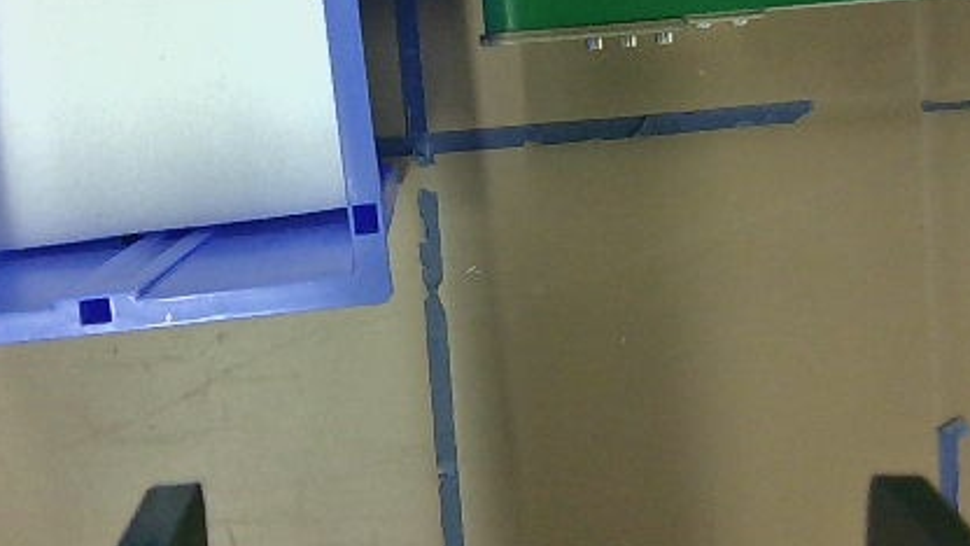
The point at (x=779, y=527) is 0 inches above the table.
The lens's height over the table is 20 inches.
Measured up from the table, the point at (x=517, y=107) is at 0 inches.
